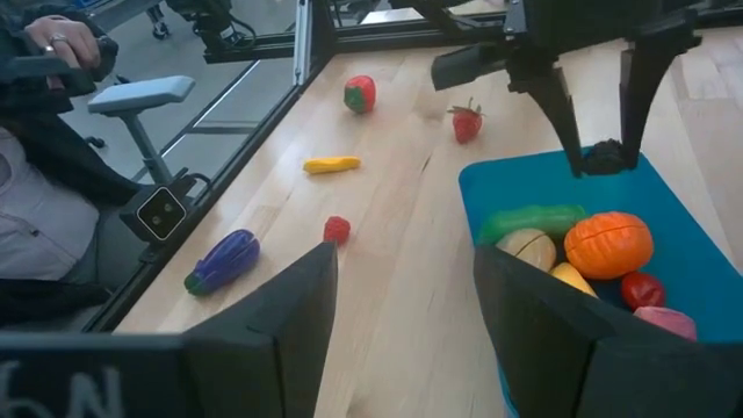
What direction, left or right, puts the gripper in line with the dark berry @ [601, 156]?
To line up with the dark berry @ [601, 156], the gripper must shift right.
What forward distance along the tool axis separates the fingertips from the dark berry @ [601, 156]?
The fingertips would draw level with the dark berry @ [601, 156] after a forward move of 5.7 inches.
